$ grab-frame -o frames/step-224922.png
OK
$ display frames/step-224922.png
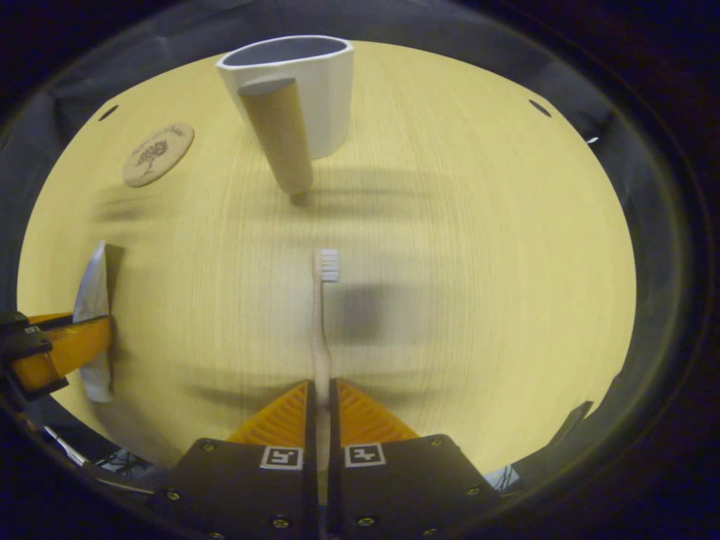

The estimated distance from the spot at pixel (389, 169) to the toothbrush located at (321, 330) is 13.7 centimeters.
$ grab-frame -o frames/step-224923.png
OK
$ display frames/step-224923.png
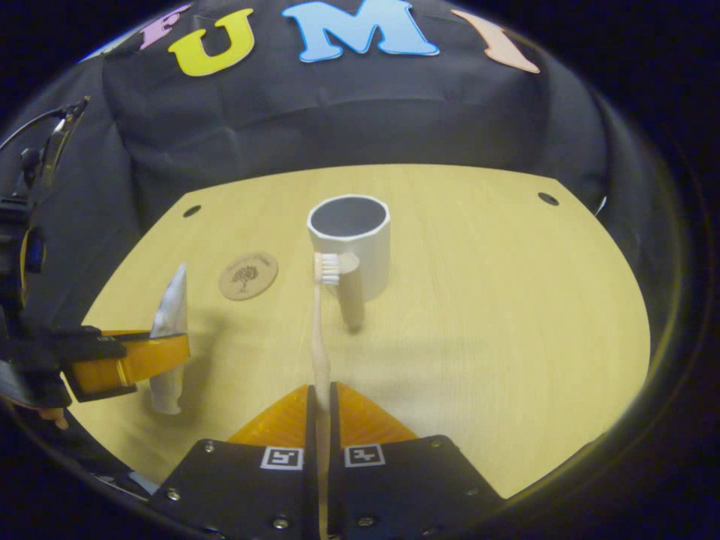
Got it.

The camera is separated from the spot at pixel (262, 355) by 22.4 centimeters.
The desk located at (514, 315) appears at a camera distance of 23.8 centimeters.
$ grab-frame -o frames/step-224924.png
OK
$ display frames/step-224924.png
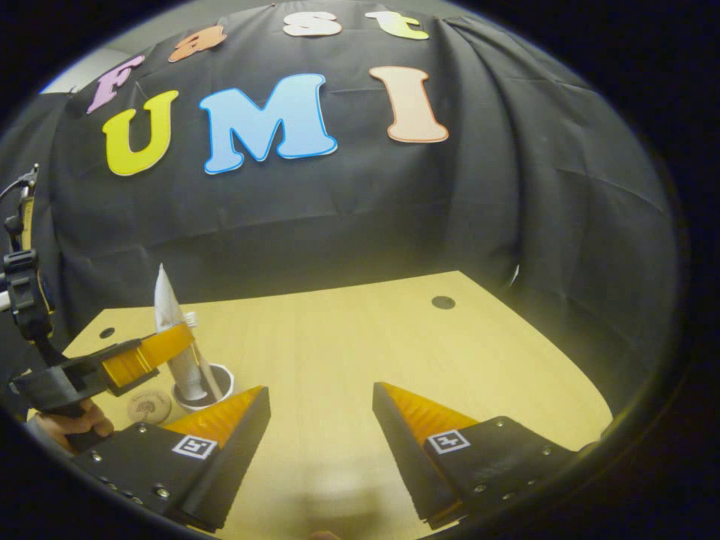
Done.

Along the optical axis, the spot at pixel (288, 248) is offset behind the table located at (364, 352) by 24.8 centimeters.
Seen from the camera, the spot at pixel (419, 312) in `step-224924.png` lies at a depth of 49.5 centimeters.
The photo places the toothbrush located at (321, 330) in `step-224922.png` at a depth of 14.1 centimeters.
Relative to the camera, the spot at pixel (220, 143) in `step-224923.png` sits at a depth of 58.3 centimeters.
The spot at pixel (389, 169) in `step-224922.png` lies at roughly 16.7 centimeters from the camera.
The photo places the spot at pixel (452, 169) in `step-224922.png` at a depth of 17.4 centimeters.
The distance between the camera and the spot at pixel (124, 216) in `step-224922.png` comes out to 13.5 centimeters.
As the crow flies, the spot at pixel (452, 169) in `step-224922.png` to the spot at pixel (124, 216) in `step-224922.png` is 29.1 centimeters.
